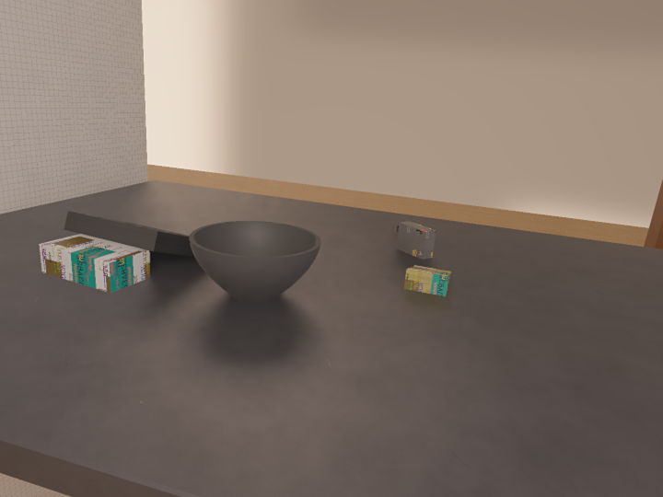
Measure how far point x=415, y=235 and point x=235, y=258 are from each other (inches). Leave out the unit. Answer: 13.0
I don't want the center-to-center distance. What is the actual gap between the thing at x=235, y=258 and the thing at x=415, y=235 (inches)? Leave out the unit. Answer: 8.1
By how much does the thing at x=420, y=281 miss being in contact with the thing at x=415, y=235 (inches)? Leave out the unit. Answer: 1.2
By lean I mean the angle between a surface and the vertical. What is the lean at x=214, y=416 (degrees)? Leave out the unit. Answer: 90
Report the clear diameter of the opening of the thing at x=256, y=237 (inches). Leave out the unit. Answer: 5.1
